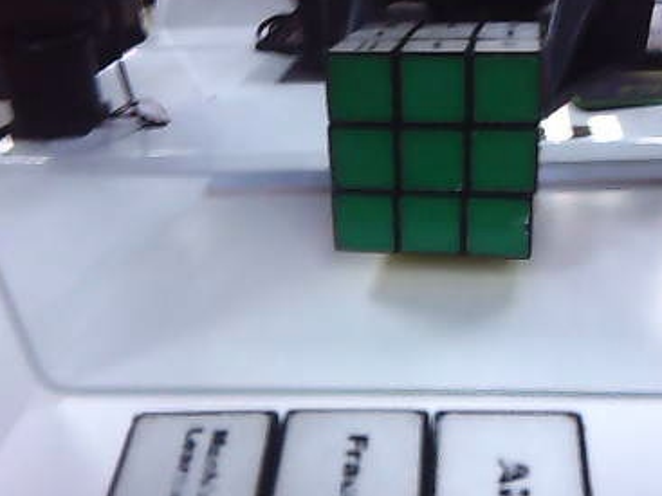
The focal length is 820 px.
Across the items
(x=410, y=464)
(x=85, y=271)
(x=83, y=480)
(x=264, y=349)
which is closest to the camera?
(x=410, y=464)

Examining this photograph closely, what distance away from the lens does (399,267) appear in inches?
9.01

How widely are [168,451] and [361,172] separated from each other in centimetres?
11.3

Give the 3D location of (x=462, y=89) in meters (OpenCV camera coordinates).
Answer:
(0.031, -0.037, 0.191)

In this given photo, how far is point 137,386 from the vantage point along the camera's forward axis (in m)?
0.21

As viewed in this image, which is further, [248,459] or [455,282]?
[455,282]

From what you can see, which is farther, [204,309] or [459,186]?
[204,309]

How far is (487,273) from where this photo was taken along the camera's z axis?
22.0 centimetres

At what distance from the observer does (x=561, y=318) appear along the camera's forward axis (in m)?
0.20

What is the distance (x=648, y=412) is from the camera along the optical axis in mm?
177

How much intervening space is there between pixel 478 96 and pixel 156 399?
0.355 ft

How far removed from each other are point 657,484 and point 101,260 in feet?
0.55

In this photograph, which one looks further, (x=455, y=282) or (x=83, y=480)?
(x=455, y=282)

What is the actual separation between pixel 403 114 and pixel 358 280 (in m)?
0.05

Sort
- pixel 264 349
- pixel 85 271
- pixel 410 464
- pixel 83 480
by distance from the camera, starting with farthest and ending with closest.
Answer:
pixel 85 271 > pixel 264 349 > pixel 83 480 > pixel 410 464

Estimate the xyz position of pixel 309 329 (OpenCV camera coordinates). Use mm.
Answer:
(-6, 21, 217)

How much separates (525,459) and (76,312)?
171mm

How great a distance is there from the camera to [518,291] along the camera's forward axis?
0.21 m

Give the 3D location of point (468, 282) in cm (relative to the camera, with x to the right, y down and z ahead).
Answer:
(3.7, 0.9, 21.9)

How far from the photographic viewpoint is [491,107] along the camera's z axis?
0.19 meters

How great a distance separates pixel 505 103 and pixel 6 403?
0.14m

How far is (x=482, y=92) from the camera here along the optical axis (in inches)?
7.49

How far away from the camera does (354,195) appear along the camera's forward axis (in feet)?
0.68
